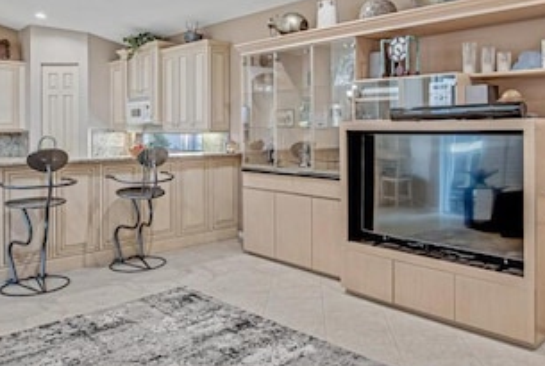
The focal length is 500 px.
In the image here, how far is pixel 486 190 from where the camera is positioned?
3182mm

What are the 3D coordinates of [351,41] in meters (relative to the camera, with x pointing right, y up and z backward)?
(0.71, 1.25, -4.26)

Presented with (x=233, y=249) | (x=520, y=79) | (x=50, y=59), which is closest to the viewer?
(x=520, y=79)

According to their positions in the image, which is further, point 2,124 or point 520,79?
point 2,124

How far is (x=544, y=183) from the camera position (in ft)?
9.63

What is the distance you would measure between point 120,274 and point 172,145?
2959mm

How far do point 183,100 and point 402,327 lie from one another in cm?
428

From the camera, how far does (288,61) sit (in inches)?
194

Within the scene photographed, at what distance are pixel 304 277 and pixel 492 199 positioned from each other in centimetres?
198

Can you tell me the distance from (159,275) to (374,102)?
250cm

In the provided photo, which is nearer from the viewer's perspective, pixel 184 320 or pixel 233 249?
pixel 184 320

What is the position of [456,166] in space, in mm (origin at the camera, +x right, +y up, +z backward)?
(1298, 118, -3363)

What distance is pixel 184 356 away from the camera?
3.09m

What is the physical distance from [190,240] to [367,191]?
8.57ft

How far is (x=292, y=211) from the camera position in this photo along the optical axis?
4.87 m

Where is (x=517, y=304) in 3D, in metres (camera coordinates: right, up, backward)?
(1.51, -0.74, -2.98)

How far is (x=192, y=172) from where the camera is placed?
5.88 meters

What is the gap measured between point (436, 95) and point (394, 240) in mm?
1157

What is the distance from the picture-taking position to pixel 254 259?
5233mm

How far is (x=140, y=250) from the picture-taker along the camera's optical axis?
5280mm

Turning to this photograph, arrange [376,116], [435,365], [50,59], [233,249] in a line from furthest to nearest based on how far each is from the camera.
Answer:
[50,59], [233,249], [376,116], [435,365]

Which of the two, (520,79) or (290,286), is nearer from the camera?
(520,79)

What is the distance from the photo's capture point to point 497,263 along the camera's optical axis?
3149 millimetres
